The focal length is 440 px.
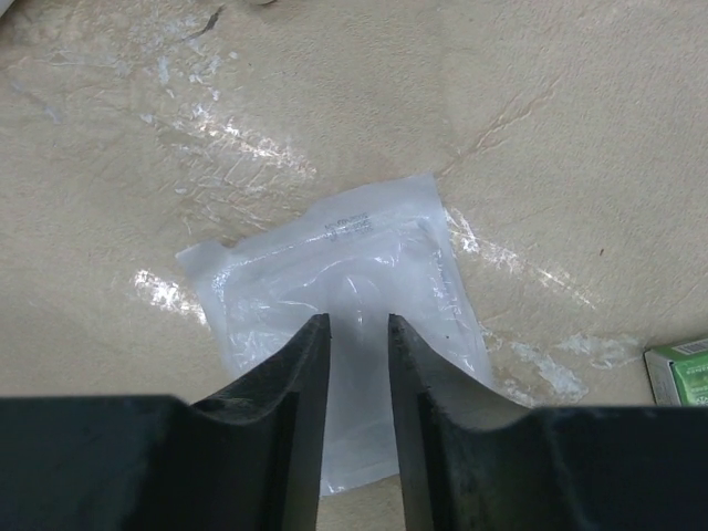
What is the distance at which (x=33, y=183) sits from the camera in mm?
168

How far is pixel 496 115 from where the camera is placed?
0.158 m

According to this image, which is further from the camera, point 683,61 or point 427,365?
point 683,61

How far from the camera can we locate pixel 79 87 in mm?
164

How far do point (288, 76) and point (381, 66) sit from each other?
3.5cm

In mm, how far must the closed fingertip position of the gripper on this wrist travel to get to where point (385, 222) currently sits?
40

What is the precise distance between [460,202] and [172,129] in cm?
11.2

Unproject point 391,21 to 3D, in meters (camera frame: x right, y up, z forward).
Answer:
(0.010, 0.092, 0.158)

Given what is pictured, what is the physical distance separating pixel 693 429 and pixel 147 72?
0.622ft

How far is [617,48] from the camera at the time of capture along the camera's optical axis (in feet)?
0.508

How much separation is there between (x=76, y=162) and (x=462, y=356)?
166 millimetres

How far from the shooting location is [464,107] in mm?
159

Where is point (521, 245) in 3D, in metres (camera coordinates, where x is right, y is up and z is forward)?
(0.059, 0.010, 0.161)

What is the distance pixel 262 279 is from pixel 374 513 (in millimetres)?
102

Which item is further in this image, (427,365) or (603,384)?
(603,384)

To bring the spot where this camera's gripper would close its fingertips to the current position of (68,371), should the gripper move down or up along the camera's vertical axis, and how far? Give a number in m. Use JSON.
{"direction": "down", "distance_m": 0.022}

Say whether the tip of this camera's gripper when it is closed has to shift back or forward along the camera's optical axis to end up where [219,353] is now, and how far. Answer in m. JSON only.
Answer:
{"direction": "forward", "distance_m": 0.020}

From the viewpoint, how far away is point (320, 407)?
0.110 m

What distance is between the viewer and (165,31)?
0.530 feet

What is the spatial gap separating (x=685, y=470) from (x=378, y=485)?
0.515ft

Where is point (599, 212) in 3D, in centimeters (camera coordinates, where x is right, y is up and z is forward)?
(8.7, 2.2, 15.9)

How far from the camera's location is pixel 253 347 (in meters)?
0.167

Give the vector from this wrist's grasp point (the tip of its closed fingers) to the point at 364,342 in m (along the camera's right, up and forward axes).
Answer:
(0.002, -0.008, 0.015)

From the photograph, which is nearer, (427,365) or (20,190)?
(427,365)

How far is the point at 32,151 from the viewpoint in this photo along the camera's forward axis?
0.167m
